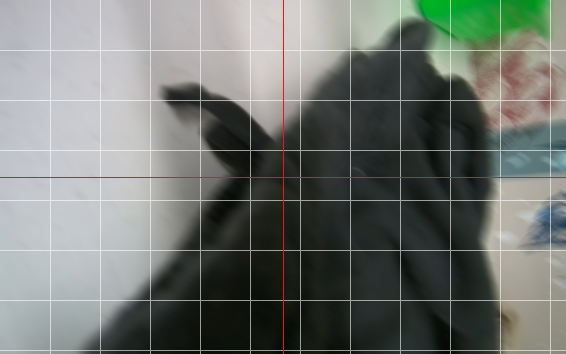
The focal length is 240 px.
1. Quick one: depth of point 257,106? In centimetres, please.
12.8
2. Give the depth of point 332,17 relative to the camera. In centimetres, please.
17.4
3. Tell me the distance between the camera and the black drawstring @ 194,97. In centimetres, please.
9.9
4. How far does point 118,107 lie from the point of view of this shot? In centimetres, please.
8.7
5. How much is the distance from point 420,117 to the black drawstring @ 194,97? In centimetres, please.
12.9
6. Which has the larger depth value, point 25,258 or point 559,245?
point 559,245
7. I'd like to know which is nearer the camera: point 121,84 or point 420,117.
point 121,84
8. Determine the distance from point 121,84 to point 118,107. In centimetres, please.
0.9
